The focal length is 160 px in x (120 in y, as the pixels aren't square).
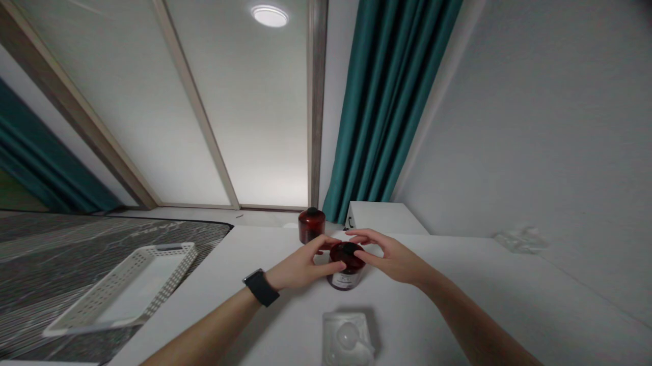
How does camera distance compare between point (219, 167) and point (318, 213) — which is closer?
point (318, 213)

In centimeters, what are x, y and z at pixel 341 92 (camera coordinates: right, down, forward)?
(9.1, -71.6, 92.5)

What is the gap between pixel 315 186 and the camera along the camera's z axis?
1.380 m

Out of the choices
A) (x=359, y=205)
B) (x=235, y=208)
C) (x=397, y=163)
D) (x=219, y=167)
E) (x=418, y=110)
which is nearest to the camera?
(x=418, y=110)

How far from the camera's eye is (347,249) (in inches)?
11.83

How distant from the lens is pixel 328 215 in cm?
146.1

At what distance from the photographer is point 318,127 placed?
40.74 inches

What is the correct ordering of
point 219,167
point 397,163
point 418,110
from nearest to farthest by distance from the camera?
point 418,110
point 397,163
point 219,167

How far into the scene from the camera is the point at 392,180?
114.5 centimetres

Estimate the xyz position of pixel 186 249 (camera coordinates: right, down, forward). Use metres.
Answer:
(-0.529, 0.323, 0.607)

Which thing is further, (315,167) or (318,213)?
(315,167)

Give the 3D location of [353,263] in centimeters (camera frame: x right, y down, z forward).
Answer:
(5.2, 19.4, 29.8)

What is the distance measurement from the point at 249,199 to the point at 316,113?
4.594 feet

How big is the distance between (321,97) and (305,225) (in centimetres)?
96.2

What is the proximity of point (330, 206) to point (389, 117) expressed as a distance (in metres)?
0.933

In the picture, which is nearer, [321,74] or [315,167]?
[321,74]

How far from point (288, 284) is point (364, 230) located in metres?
0.162

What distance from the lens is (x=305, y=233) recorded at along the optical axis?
438mm

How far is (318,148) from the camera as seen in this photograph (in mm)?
1144

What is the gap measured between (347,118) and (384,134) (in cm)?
24.6

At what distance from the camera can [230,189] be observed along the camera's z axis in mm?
1619

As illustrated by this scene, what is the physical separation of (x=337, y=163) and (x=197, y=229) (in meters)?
0.902

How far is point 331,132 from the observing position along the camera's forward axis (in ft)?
3.456
